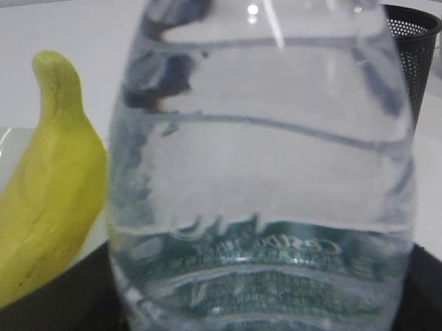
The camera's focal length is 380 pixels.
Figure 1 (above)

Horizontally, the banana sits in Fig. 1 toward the left.
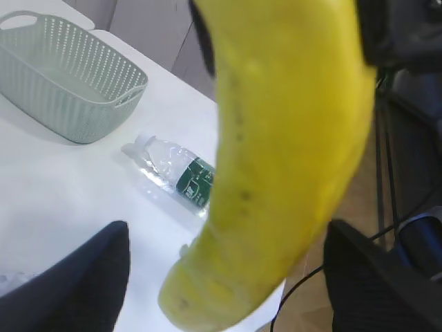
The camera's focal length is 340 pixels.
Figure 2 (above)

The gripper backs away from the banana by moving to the left.
